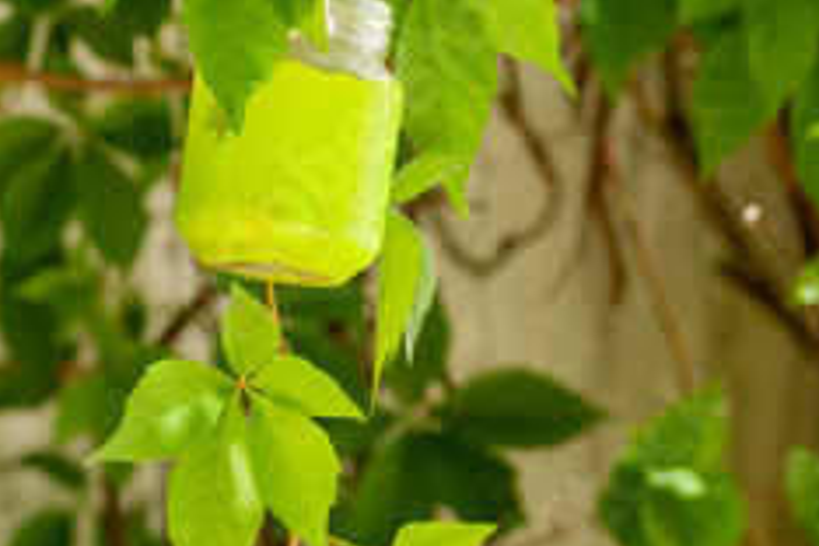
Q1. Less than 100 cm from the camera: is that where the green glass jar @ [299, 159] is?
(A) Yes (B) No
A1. A

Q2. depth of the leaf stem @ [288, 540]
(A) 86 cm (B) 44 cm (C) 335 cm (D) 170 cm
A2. A

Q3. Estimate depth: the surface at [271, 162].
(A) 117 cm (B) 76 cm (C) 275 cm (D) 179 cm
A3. B

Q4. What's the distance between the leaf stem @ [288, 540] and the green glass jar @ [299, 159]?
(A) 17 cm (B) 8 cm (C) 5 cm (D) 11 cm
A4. A

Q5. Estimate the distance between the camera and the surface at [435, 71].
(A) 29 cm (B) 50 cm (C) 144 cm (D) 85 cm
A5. D

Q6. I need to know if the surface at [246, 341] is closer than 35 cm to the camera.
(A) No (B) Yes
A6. A

